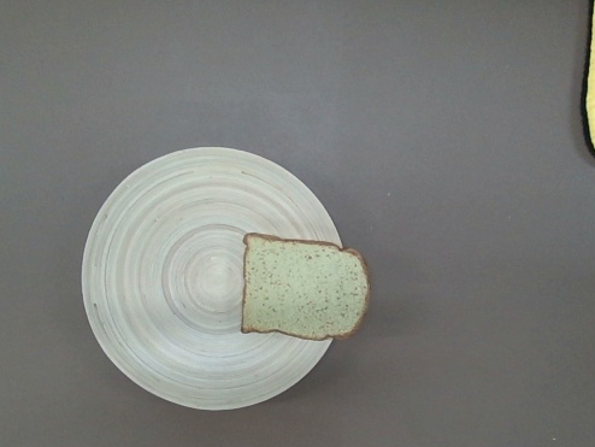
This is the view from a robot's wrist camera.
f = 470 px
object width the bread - 14cm
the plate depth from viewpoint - 55cm
